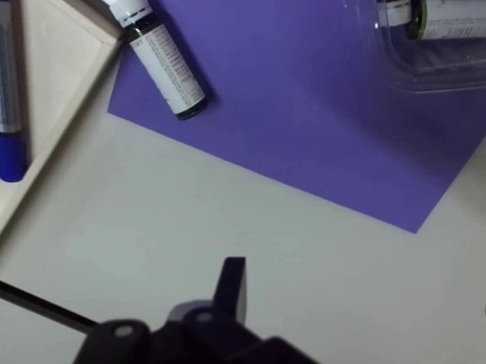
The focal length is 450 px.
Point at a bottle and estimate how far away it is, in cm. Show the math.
Position in the image: (152, 44)
Opposite edges: (142, 62), (174, 42)
Apparent span = √((174 - 142)² + (62 - 42)²) = 38 px
Actual span ≈ 2.3 cm
Distance = focal length · actual span / apparent span = 450 · 2.3 / 38 = 27.2 cm
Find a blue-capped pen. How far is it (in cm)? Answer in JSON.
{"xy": [1, 65], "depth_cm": 29.0}
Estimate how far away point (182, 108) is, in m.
0.30
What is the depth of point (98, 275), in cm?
39.4
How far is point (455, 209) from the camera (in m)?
0.37
